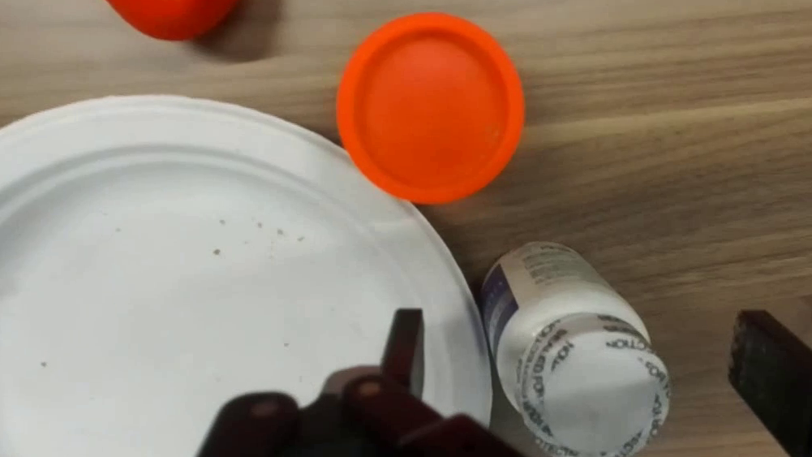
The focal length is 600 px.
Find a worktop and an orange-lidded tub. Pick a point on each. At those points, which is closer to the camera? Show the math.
Worktop: at (758, 131), depth: about 22.6 cm
Orange-lidded tub: at (431, 109), depth: about 16.4 cm
Compare the depths: 16.4 < 22.6
Closer to the camera: orange-lidded tub
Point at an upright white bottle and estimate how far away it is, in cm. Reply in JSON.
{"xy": [580, 351], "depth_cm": 15.1}
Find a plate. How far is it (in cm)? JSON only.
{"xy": [150, 294], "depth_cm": 22.2}
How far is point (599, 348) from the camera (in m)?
0.151
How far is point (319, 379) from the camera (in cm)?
23.7
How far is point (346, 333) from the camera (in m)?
0.233
